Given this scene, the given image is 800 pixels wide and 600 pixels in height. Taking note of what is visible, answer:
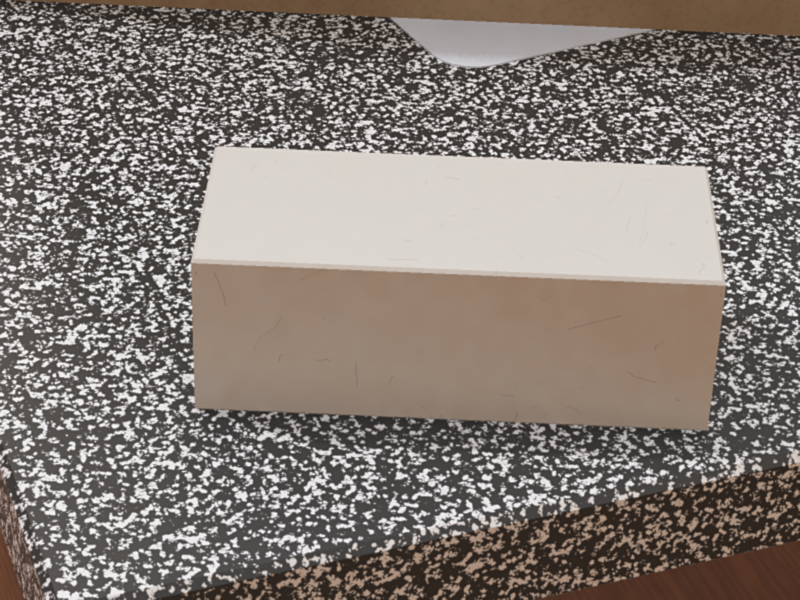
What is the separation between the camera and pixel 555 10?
2.410ft

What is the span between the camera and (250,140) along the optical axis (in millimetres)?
668

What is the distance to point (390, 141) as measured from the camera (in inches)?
26.36

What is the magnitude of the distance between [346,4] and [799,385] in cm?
23.8

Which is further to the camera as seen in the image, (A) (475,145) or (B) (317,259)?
(A) (475,145)

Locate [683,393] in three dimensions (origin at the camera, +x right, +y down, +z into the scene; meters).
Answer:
(0.069, 0.023, 0.545)

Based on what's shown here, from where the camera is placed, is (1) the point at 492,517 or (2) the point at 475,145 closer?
(1) the point at 492,517

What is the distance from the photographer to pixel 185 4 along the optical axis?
739mm

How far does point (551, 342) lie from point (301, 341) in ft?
0.199

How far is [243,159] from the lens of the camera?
569mm

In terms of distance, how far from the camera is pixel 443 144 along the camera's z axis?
66.9 centimetres

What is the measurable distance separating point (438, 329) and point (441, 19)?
0.737 ft

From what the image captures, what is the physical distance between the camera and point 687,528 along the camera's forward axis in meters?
0.544

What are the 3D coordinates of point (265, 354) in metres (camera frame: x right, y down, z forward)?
(-0.033, 0.013, 0.543)

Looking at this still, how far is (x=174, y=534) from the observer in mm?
513

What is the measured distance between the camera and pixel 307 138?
2.197 feet

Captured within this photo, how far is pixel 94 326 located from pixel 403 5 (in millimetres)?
202

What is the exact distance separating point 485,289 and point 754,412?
0.264 ft

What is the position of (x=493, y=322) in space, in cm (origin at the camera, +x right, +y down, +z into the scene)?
(2.2, 0.5, 53.5)

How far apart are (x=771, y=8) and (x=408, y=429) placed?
25.2 centimetres
